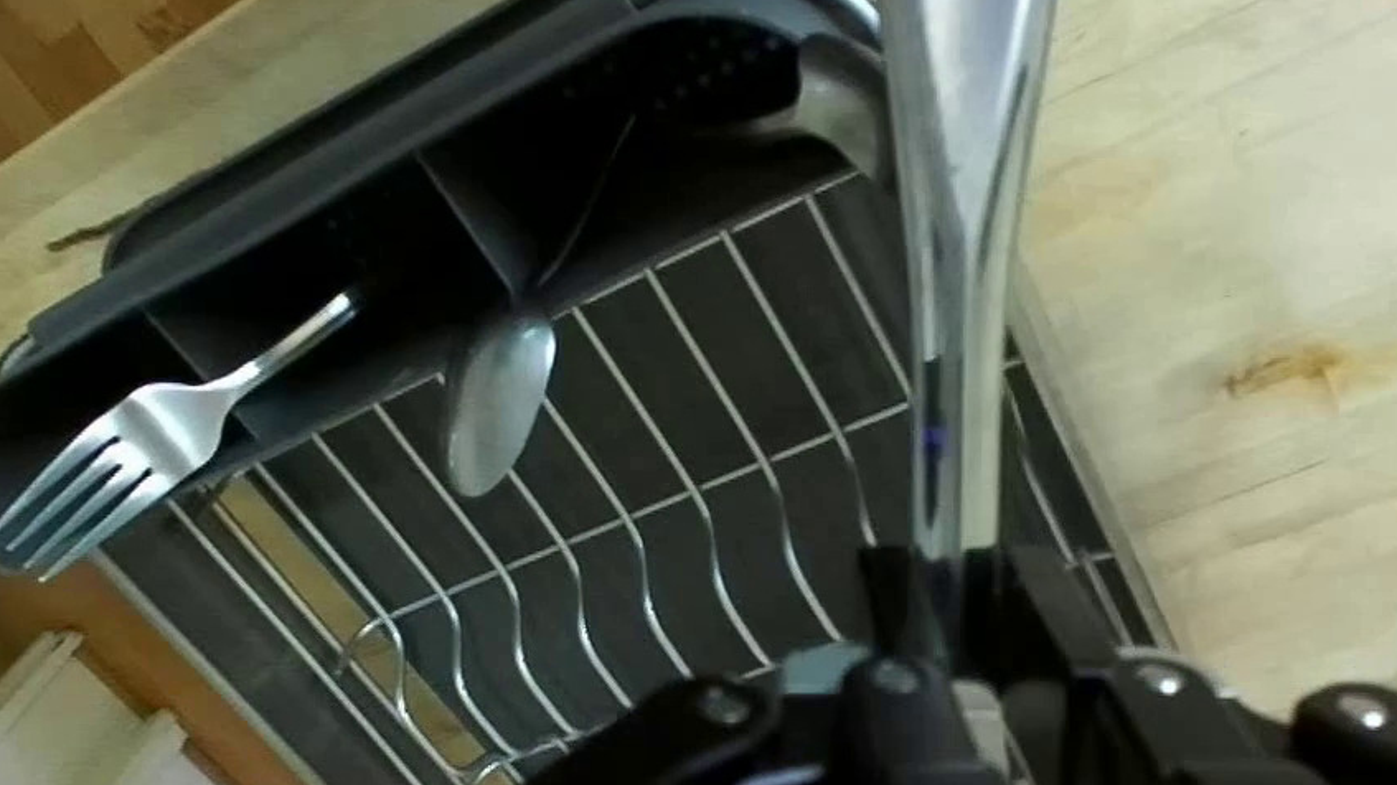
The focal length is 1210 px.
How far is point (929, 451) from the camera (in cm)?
15.9
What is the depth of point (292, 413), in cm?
34.9
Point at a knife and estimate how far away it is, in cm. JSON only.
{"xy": [968, 83], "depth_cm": 14.8}
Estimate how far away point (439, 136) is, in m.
0.288
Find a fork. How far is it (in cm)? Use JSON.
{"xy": [145, 439], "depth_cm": 33.6}
